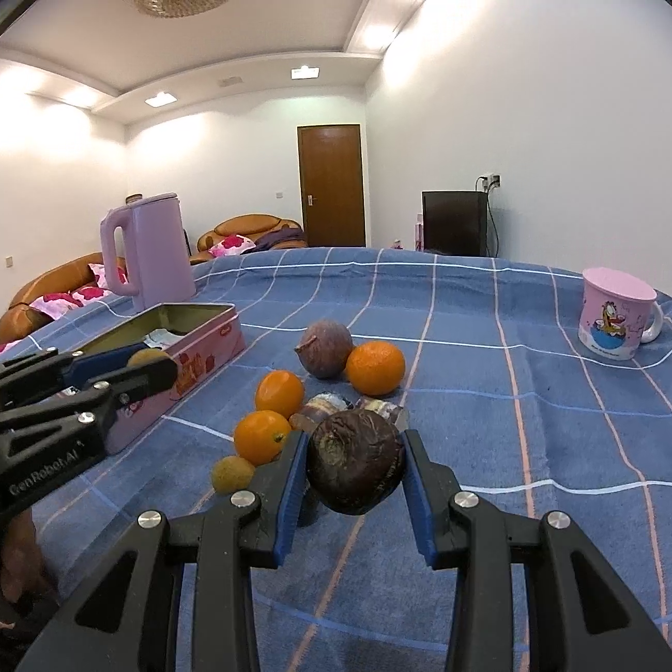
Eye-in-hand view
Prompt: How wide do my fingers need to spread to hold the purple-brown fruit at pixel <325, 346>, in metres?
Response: 0.041 m.

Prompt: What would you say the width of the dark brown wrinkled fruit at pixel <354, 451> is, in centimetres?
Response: 3.6 cm.

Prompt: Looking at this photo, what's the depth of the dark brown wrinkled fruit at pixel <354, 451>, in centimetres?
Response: 10.4 cm.

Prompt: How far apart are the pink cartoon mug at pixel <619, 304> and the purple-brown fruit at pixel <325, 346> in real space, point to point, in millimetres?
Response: 306 mm.

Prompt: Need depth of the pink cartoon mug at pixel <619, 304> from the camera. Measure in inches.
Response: 9.6 in.

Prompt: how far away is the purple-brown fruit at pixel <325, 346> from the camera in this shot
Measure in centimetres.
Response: 25.0 cm.

